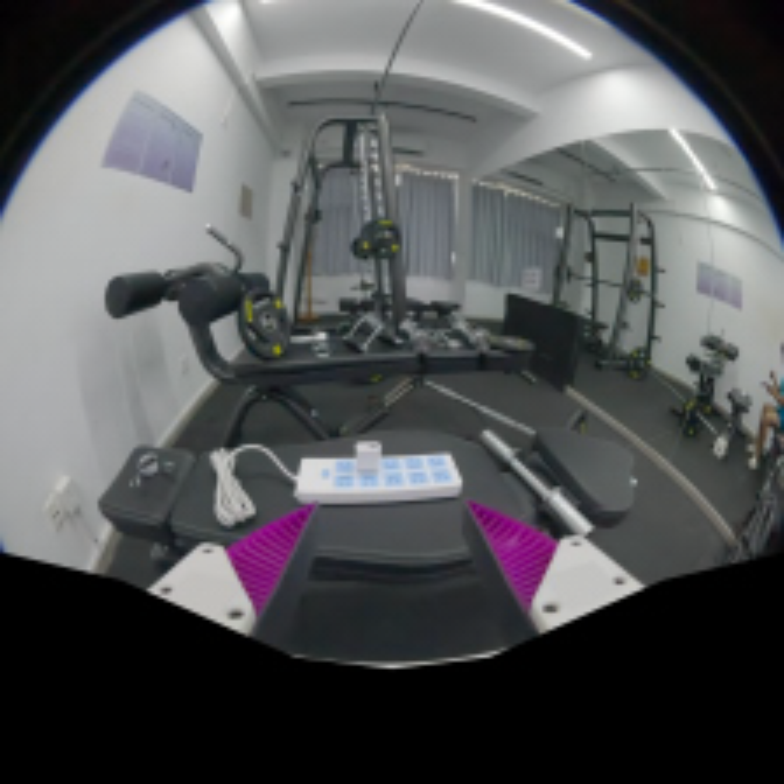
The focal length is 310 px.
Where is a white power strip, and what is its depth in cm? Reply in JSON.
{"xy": [379, 477], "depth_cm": 53.7}
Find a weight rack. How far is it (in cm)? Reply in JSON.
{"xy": [397, 274], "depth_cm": 227.5}
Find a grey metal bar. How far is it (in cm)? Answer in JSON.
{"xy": [533, 481], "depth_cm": 62.7}
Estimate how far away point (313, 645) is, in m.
0.651
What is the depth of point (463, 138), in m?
3.303
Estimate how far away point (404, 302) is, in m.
2.389
